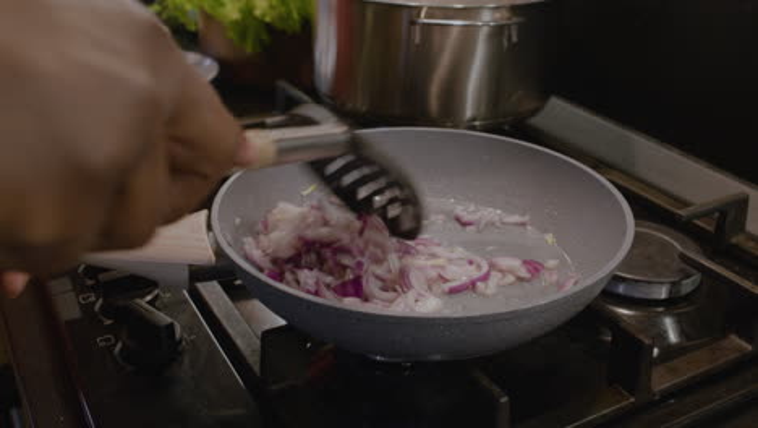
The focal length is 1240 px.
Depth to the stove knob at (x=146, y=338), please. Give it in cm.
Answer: About 71.6 centimetres from the camera.
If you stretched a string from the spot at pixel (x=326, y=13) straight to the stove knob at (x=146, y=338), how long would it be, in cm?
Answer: About 34.1 centimetres apart.
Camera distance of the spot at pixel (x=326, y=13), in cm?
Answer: That's 95.4 centimetres.
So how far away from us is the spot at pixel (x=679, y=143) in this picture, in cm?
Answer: 98.6 centimetres, roughly.
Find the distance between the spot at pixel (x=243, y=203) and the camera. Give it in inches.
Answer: I'd estimate 31.9 inches.
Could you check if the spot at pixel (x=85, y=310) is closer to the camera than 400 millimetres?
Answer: No.
